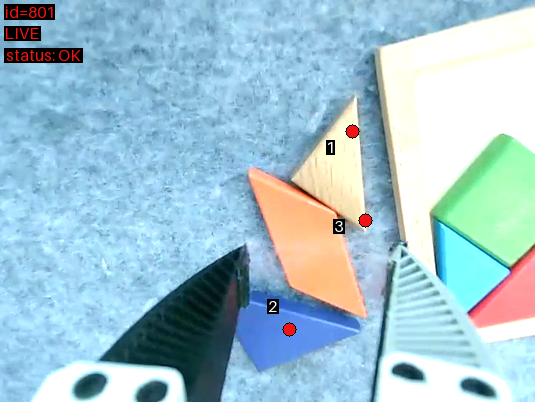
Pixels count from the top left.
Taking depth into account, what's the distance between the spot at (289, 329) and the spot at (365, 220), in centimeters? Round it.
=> 5 cm
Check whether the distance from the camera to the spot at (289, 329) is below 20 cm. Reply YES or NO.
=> YES
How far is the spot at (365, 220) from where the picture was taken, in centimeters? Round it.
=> 14 cm
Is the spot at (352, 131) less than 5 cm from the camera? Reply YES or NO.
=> NO
